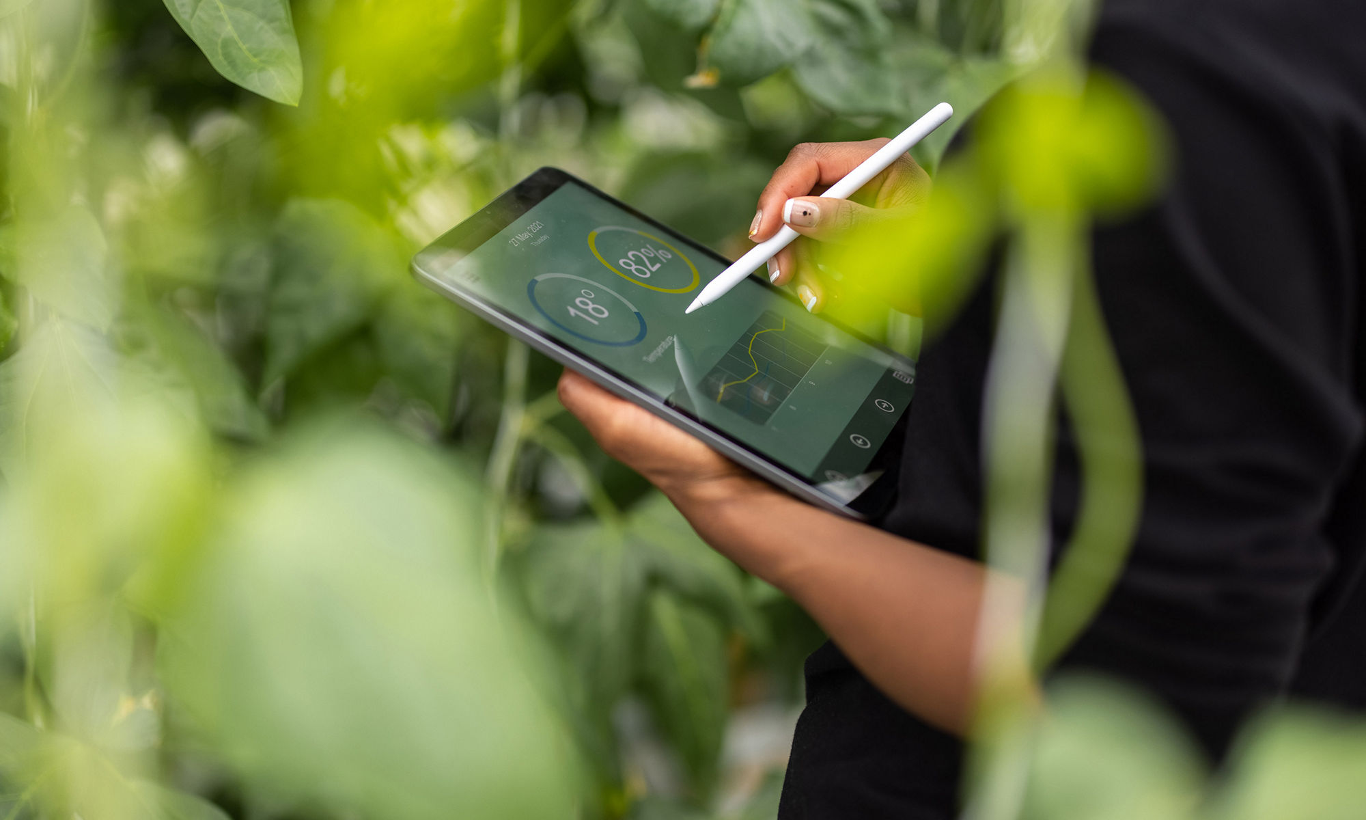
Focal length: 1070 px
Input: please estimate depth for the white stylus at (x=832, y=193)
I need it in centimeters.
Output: 45.5 cm.
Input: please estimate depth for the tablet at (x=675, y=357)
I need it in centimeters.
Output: 50.3 cm.
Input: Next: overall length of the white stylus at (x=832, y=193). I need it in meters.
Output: 0.146 m.
